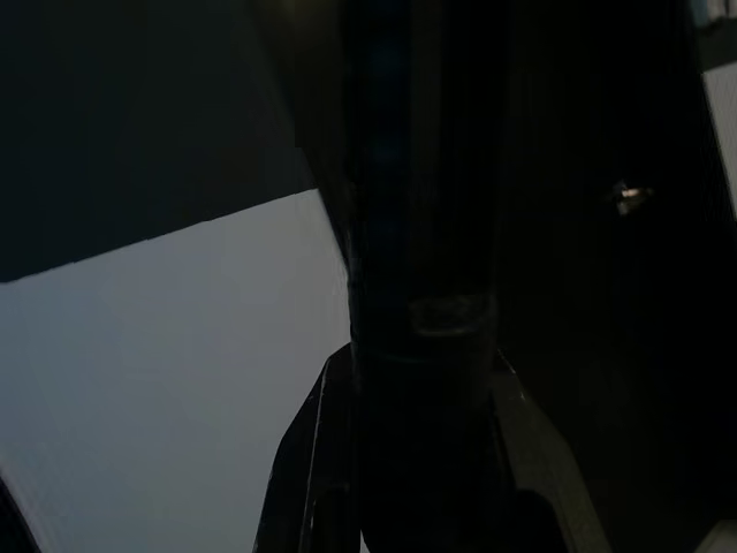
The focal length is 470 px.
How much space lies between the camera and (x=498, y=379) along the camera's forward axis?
8.1 centimetres

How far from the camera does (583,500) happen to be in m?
0.064

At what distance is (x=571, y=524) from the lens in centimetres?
6.1

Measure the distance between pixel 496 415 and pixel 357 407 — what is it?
0.88 inches

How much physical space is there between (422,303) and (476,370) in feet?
0.044

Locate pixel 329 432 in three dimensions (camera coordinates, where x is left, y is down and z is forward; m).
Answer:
(0.006, 0.025, 0.071)

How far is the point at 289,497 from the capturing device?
0.063 metres

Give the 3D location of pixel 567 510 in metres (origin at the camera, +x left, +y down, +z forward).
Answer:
(-0.027, 0.032, 0.062)

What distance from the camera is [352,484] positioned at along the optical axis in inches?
2.62

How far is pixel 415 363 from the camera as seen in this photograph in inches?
2.61

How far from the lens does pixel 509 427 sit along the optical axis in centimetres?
7.1

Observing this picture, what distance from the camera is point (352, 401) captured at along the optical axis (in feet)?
0.249

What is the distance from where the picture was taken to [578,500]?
0.063m

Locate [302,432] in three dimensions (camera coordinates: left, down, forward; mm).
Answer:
(11, 25, 71)

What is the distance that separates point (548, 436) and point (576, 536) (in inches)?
0.58
